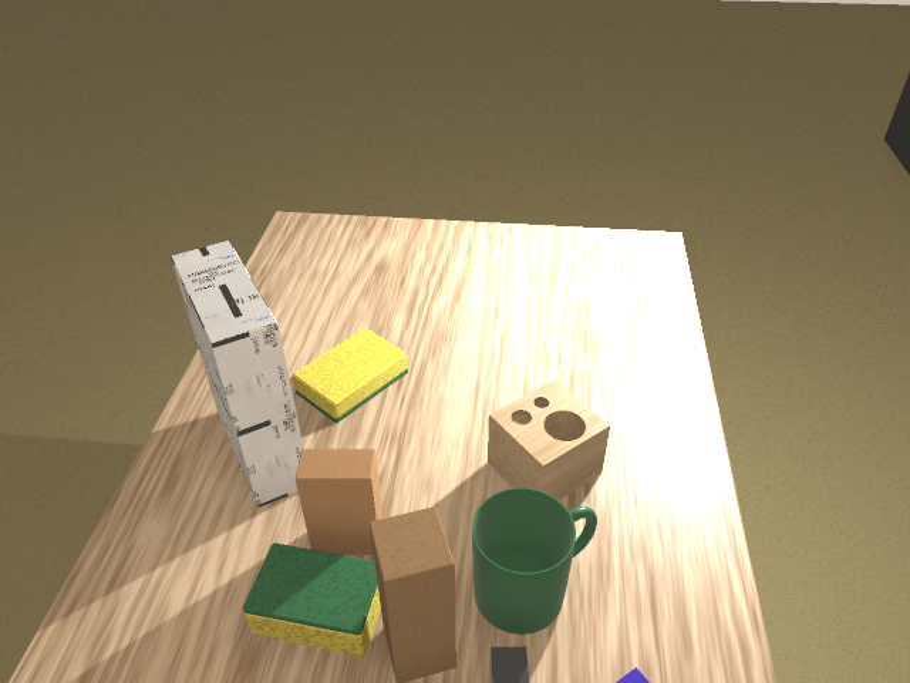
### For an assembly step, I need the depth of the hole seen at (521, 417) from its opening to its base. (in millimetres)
7

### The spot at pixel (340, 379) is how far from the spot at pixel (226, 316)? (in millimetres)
220

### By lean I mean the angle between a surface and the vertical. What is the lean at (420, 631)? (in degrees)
0

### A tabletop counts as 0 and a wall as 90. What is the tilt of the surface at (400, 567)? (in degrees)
0

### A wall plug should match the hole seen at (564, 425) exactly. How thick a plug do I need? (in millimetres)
40

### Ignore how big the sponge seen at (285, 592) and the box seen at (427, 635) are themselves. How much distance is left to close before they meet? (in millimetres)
7

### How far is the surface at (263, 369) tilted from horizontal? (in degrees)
90

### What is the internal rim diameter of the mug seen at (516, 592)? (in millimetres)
79

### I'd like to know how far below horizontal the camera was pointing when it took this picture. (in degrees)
40

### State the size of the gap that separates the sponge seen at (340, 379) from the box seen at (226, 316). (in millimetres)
31

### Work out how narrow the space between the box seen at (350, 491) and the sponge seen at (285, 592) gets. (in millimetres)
19

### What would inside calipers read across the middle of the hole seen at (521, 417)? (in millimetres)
20

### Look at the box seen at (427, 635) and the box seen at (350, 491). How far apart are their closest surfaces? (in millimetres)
69

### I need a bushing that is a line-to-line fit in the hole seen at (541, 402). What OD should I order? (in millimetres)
15

